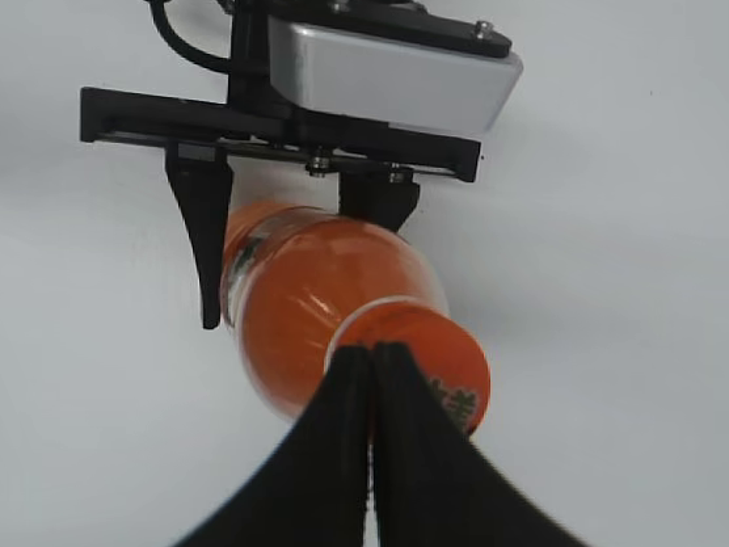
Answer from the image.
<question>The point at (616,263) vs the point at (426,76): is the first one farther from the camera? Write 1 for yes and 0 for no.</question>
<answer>1</answer>
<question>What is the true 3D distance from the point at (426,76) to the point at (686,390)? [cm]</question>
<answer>33.2 cm</answer>
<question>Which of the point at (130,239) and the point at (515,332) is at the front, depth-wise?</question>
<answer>the point at (130,239)</answer>
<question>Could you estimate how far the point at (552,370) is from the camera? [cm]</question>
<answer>39.7 cm</answer>
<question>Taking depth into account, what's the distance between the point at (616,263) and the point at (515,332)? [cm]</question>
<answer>7.8 cm</answer>
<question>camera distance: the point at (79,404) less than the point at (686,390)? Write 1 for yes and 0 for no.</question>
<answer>1</answer>
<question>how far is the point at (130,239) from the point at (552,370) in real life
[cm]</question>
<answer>25.7 cm</answer>
